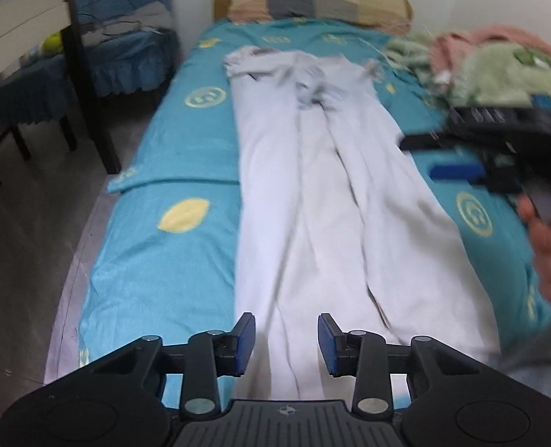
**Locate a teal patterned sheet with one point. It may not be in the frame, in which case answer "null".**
174,250

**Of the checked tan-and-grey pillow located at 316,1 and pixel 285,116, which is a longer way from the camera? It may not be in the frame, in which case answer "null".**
The checked tan-and-grey pillow located at 316,1

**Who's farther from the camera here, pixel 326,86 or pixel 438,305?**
Pixel 326,86

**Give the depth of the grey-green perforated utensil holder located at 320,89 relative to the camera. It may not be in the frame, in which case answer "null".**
null

